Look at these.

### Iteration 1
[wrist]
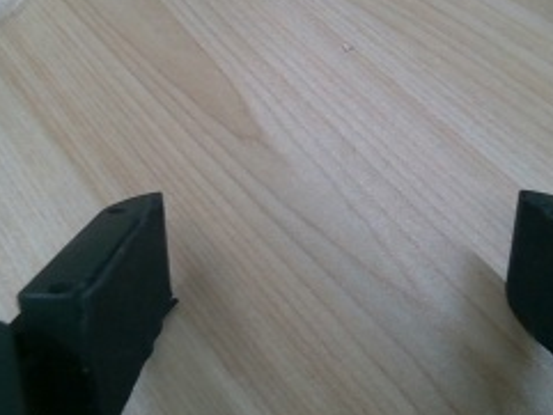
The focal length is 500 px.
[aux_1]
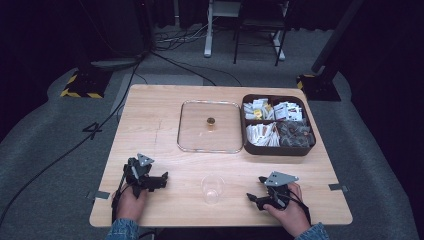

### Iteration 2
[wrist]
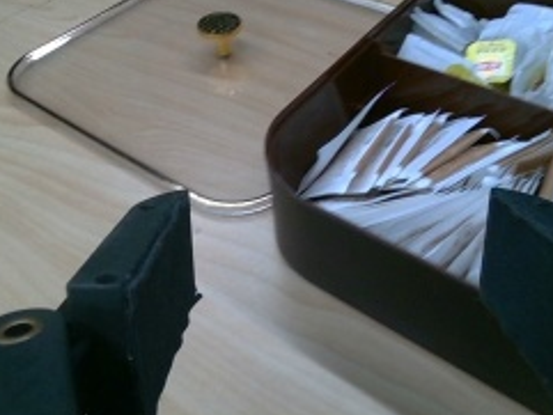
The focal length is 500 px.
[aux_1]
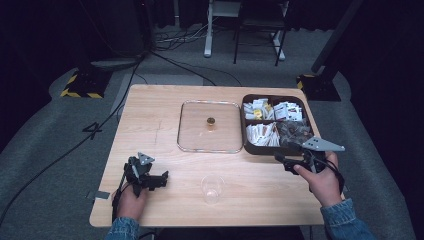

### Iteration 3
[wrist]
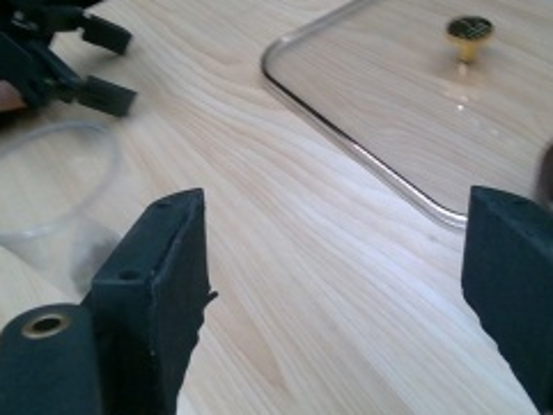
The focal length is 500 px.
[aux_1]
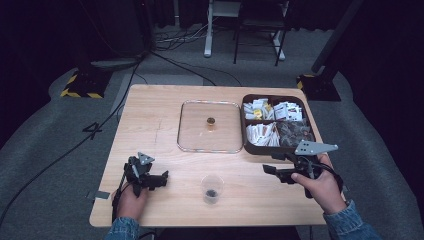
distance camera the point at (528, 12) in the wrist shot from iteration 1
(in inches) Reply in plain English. Looks like 5.5 in.
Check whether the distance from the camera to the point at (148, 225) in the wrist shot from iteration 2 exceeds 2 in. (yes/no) Yes
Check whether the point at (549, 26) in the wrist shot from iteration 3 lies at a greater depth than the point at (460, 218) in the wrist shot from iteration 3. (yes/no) Yes
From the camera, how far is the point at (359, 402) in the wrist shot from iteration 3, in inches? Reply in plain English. Roughly 8.9 in from the viewpoint.
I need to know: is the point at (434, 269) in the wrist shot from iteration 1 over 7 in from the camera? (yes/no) No
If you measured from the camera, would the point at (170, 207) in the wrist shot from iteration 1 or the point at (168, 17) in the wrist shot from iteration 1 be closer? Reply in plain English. Closer: the point at (170, 207) in the wrist shot from iteration 1
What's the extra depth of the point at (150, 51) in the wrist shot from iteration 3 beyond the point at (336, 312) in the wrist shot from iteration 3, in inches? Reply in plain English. The point at (150, 51) in the wrist shot from iteration 3 sits 7.9 in further back.
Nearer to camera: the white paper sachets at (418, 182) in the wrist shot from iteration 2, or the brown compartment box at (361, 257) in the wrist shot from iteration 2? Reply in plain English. The brown compartment box, it seems.
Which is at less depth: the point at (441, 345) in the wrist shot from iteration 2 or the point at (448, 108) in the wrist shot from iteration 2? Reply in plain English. The point at (441, 345) in the wrist shot from iteration 2 is nearer the lens.
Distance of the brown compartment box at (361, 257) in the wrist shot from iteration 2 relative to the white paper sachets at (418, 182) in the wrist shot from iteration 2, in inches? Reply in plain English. 2.2 in or so.
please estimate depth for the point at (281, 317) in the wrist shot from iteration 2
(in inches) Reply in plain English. Estimated at 9.4 in.
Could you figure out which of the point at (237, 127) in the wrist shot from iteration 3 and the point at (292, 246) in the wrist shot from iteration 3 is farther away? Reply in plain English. The point at (237, 127) in the wrist shot from iteration 3, it's more distant.
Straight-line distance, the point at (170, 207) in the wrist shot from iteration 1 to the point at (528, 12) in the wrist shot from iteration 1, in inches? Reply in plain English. Close to 4.6 in.
